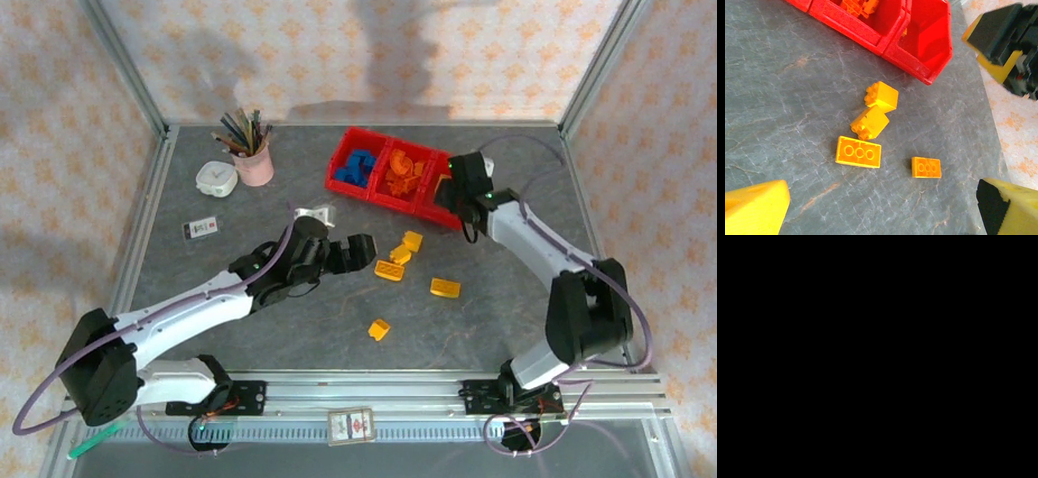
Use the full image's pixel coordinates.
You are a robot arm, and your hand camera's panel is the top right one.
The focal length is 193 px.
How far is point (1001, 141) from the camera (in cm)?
60.2
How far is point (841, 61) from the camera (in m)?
0.295
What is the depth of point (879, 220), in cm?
26.9
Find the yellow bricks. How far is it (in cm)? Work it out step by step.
Pixel: (858, 152)
Endpoints: (856, 165), (861, 141)
Apparent size = sqrt((861 - 856)^2 + (165 - 141)^2) = 25 px
Real size ≈ 3.3 cm
Distance from the camera = focal length * real size / apparent size = 193 * 3.3 / 25 = 25.5 cm
